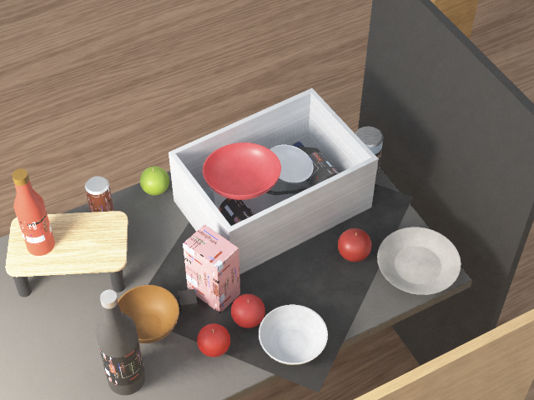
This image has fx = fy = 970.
What distance separates the bottle located at (119, 347) from the camera (meters)?
Its depth is about 1.80 m.
The bowl located at (150, 312) — depth (meters)?
Roughly 2.06 m from the viewpoint.
Estimate the camera's range to the can located at (98, 194). [meters]
2.10 m, roughly.
Are the camera and the block located at (188, 302) separated by more than 3.6 m?
Nope
What's the camera's distance to the point at (525, 378) (meters)?
It's 2.04 m away.
